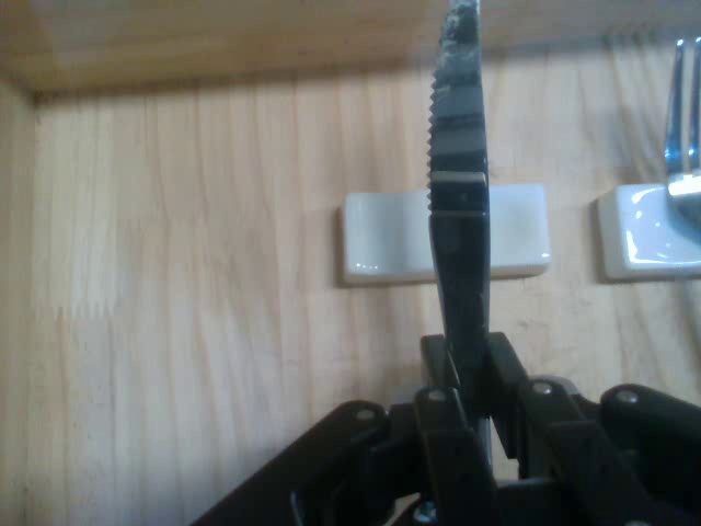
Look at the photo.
The distance between the lens and the serrated knife blade at (460,164) is 15.9 cm.
From the lens, the spot at (280,422) is about 24.0 cm away.
Going straight from the serrated knife blade at (460,164) to the spot at (544,155) covers 11.1 cm.
The z-distance from the camera to the spot at (153,117) is 27.0 cm.
The estimated depth of the spot at (544,155) from the camera is 25.7 cm.
The picture puts the spot at (610,91) at a depth of 26.1 cm.
From the lens, the spot at (77,285) is about 25.6 cm away.
